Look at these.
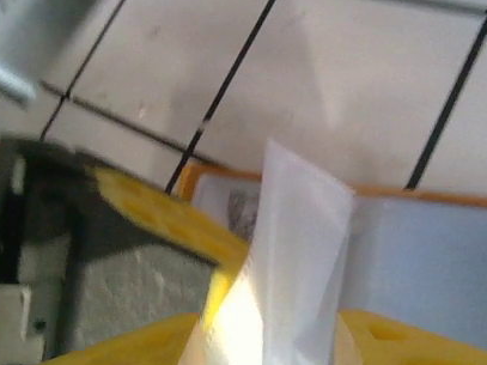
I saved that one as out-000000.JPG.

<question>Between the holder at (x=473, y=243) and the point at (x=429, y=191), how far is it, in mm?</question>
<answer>Roughly 25 mm</answer>
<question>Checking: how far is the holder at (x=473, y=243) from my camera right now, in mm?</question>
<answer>Roughly 154 mm</answer>
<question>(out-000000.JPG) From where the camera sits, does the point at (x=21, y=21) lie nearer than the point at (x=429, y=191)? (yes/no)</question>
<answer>Yes</answer>
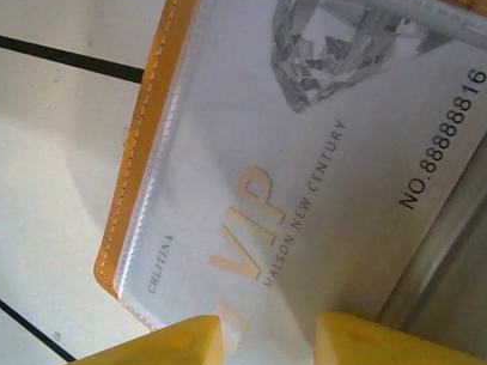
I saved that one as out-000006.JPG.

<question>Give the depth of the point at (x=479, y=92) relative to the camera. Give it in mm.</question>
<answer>Roughly 70 mm</answer>
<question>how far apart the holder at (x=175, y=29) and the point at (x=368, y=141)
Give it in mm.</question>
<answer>Roughly 49 mm</answer>
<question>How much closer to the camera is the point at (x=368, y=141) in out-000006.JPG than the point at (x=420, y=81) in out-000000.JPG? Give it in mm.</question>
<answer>102 mm</answer>
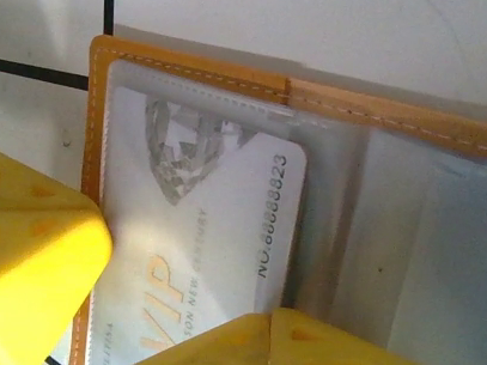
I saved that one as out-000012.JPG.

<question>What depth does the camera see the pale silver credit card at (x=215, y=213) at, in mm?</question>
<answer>Roughly 98 mm</answer>
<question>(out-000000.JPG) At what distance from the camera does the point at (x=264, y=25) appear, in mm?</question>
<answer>Roughly 227 mm</answer>
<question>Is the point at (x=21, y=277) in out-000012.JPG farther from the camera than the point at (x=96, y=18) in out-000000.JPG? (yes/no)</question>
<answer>No</answer>
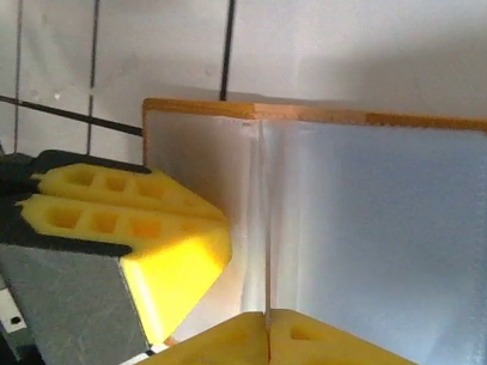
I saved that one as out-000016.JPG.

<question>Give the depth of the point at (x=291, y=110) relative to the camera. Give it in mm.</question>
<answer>Roughly 152 mm</answer>
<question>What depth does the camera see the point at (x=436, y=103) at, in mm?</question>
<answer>Roughly 121 mm</answer>
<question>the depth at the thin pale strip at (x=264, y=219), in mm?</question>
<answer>Roughly 158 mm</answer>
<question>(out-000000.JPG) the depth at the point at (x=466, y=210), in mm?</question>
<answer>Roughly 161 mm</answer>
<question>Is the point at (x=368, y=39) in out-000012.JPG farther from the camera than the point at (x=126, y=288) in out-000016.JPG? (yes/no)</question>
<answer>No</answer>
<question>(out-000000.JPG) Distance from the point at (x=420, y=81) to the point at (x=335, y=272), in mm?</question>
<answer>Roughly 82 mm</answer>
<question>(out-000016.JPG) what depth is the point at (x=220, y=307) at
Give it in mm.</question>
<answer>Roughly 176 mm</answer>
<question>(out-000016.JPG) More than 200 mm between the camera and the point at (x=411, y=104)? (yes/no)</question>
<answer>No</answer>
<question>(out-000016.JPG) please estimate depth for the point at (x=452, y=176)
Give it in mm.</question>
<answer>Roughly 114 mm</answer>
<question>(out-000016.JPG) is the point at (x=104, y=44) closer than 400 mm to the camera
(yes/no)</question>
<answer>Yes</answer>
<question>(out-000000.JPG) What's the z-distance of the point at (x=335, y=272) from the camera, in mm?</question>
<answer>Roughly 169 mm</answer>
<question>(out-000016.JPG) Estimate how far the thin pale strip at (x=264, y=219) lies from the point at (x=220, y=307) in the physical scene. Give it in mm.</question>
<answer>Roughly 41 mm</answer>
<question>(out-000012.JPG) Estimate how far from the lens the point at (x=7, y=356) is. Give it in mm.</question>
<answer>Roughly 98 mm</answer>
